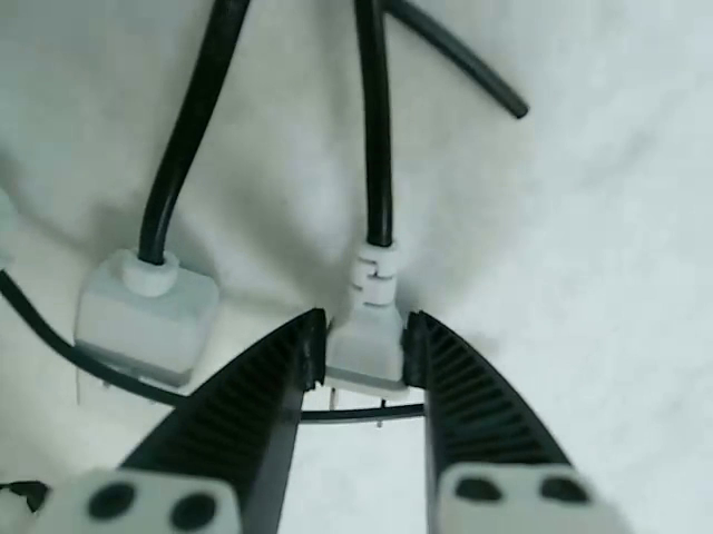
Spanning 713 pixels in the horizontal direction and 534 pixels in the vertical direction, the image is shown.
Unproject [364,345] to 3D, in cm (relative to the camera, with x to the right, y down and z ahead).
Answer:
(0.3, 2.0, 11.8)

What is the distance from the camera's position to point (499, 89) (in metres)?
0.093

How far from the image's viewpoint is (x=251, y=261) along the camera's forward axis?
0.419 feet

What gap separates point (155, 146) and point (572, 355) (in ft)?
0.367

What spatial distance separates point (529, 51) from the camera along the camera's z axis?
0.091 meters

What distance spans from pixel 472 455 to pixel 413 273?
0.047 meters

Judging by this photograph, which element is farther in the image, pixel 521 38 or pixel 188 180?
pixel 188 180

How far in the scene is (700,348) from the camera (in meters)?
0.120

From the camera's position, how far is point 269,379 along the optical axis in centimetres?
10.4

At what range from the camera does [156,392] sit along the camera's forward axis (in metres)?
0.128

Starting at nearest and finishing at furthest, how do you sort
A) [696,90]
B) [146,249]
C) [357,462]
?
[696,90] < [146,249] < [357,462]

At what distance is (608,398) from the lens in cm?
13.4

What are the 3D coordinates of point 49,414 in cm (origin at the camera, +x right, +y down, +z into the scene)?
(-10.7, 5.5, 18.1)

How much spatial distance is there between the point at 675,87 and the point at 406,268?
6.3 centimetres

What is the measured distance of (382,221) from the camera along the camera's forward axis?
0.349ft

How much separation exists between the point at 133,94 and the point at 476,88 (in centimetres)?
7.1

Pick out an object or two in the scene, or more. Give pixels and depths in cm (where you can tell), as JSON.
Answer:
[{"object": "tabletop", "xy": [602, 245], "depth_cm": 10.9}, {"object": "white two-prong plug", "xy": [368, 355], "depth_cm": 11.9}, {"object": "glossy black cord", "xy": [377, 132]}]
